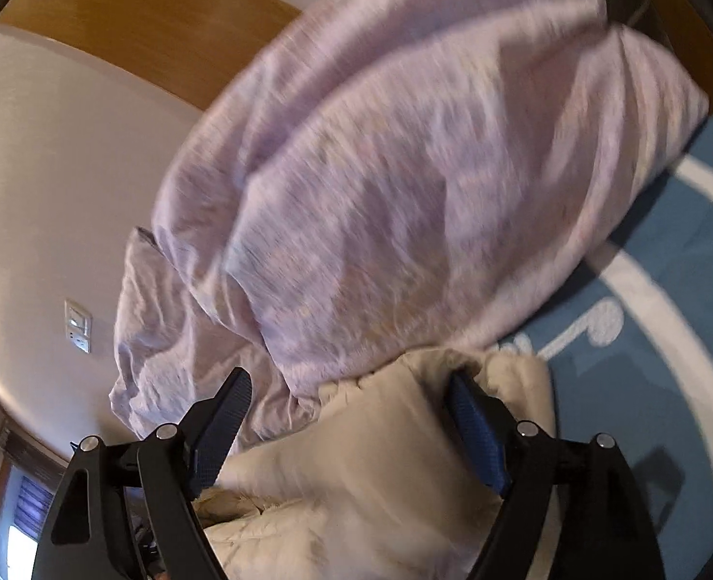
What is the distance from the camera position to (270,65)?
0.174 meters

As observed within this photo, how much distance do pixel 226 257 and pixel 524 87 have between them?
262 millimetres

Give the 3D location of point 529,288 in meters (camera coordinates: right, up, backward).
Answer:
(0.129, 0.001, -0.196)

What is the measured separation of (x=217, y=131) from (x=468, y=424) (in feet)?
0.840

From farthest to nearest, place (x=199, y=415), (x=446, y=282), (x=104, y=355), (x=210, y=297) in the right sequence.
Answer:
(x=104, y=355), (x=210, y=297), (x=446, y=282), (x=199, y=415)

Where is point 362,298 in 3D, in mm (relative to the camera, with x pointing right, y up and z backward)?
(4, -7, -234)

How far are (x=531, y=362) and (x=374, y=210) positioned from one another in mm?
140

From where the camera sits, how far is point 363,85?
15.2 cm

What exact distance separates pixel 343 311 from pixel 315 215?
0.275 feet

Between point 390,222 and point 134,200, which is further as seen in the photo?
point 134,200

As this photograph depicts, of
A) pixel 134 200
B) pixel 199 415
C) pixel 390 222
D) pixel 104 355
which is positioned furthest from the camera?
pixel 104 355

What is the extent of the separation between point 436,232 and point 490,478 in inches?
6.21

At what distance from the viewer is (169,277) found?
348 millimetres

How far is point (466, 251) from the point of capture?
0.193 metres

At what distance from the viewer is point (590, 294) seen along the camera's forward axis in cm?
17.7

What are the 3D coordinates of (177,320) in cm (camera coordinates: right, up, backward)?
(-24.9, -4.3, -36.2)

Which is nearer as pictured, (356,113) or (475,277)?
(356,113)

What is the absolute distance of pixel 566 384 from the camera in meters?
0.163

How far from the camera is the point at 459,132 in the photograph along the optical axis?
143mm

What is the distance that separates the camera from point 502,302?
0.696ft

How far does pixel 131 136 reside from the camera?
0.274m

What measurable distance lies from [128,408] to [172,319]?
41.4cm

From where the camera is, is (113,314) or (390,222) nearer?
(390,222)
